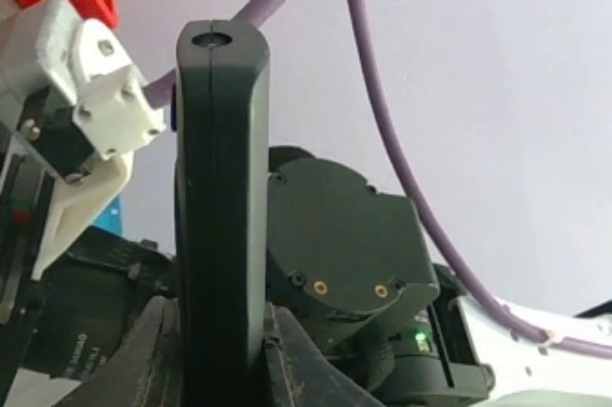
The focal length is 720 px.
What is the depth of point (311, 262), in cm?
21.4
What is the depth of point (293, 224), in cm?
21.9
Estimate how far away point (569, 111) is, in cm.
83.5
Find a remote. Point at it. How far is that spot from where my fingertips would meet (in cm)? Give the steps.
Where the fingertips would meet: pixel (221, 311), depth ≈ 14.9 cm
Remote: pixel (222, 202), depth ≈ 9.4 cm
Ahead = object depth - fingertip depth = 9.4 - 14.9 = -5.5 cm
Right of the fingertips ≈ 0.1 cm
Down from the fingertips ≈ -2.1 cm
Straight-line distance = √(ahead² + right² + down²) = √((-5.5)² + 0.1² + (-2.1)²) = 5.9 cm
